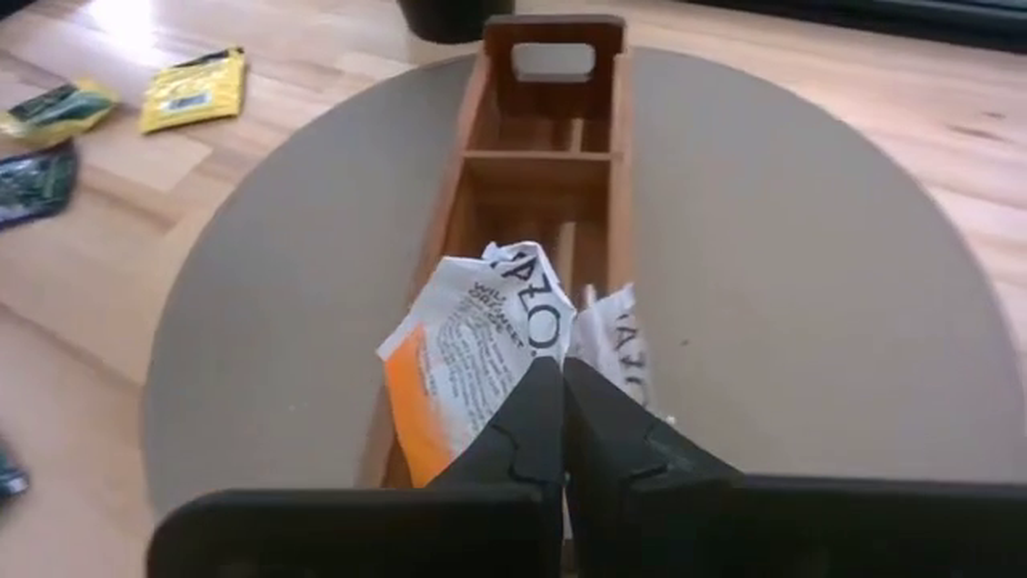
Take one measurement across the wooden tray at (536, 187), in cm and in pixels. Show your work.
Actual size ~ 7.6 cm
Opposite edges: (452, 155), (629, 160)
Size in the image = sqrt((629 - 452)**2 + (160 - 155)**2) = 177 px
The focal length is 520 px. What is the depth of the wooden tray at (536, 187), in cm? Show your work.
Depth = focal length * actual size / size in the image = 520 * 7.6 / 177 = 22.3 cm
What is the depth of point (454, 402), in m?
0.139
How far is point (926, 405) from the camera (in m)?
0.201
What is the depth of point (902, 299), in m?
0.227
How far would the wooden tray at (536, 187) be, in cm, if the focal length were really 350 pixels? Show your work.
Depth = focal length * actual size / size in the image = 350 * 7.6 / 177 = 15.0 cm
